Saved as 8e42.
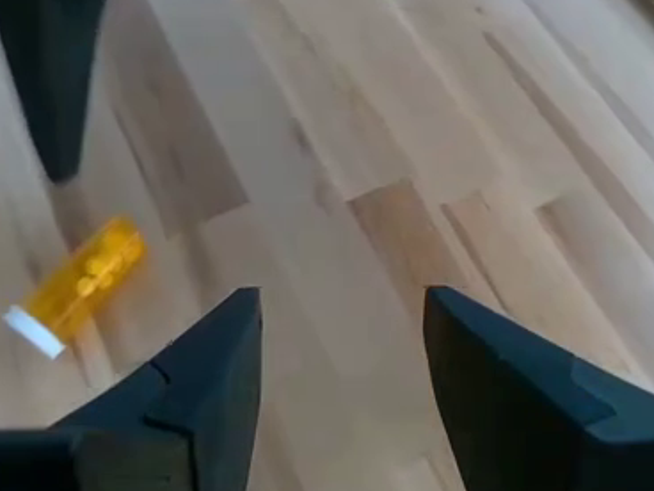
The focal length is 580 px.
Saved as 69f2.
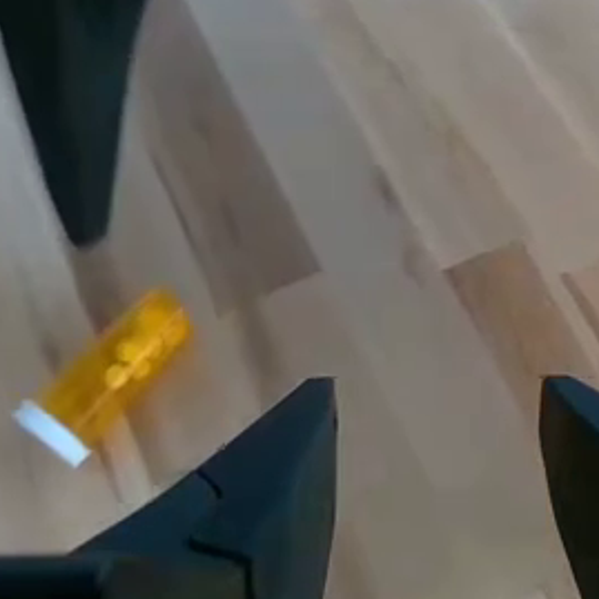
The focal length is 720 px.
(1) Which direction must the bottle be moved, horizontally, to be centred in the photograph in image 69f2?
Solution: right
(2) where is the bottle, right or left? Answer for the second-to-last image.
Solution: left
